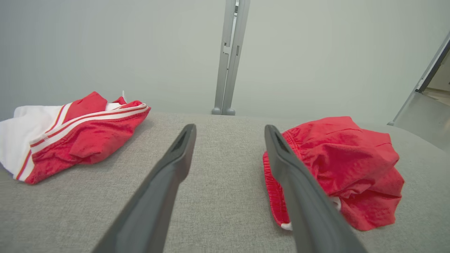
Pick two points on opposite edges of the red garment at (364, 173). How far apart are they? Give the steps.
True size ~ 15.1 cm
Endpoints: (322, 119), (394, 212)
Apparent size = sqrt((394 - 322)**2 + (212 - 119)**2) = 118 px
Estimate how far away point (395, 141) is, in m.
0.442
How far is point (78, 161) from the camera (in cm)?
23.1
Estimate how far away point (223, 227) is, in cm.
19.4
